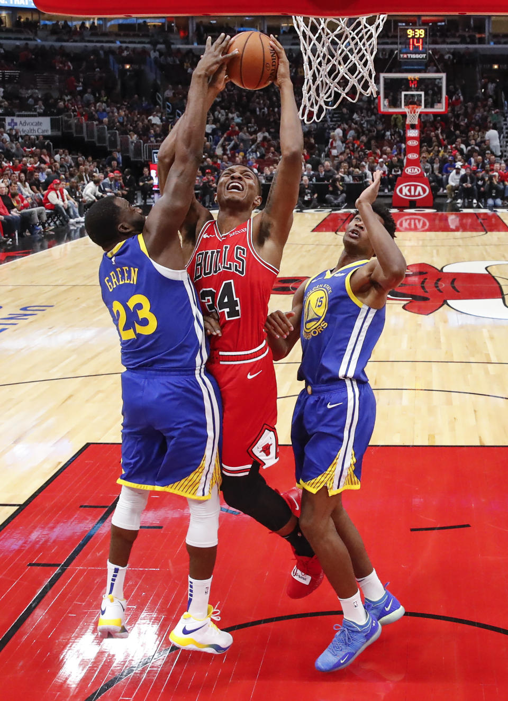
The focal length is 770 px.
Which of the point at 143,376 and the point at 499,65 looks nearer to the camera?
the point at 143,376

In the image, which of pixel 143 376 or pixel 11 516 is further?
pixel 11 516

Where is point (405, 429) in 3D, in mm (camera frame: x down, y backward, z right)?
(591, -5789, 1133)

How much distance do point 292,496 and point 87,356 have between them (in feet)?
15.8

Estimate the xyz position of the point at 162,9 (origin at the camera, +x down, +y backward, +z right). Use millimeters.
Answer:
(-2013, -4559, -542)

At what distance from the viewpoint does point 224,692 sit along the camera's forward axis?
3025 mm

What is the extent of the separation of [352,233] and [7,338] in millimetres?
6105

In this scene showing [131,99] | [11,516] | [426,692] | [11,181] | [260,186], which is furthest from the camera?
[131,99]

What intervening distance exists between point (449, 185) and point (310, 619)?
1972 cm

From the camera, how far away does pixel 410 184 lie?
20.2 m

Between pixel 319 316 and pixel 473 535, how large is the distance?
1695 mm

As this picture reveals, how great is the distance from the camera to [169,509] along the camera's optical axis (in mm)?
4605

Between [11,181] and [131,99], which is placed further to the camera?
[131,99]

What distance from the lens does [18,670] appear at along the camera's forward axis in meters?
3.16

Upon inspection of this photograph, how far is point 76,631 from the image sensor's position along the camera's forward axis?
3426 millimetres

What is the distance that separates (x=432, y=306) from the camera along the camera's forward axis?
961 centimetres

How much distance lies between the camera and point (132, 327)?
3.18 meters

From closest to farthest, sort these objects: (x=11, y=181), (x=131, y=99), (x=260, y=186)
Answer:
(x=260, y=186) → (x=11, y=181) → (x=131, y=99)

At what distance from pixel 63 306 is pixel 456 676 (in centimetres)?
804

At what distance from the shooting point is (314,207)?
22.2m

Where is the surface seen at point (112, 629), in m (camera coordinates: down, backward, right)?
(1.15, -3.19, -0.58)

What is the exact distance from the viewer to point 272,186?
3.33 metres

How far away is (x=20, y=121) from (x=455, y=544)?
24.2m
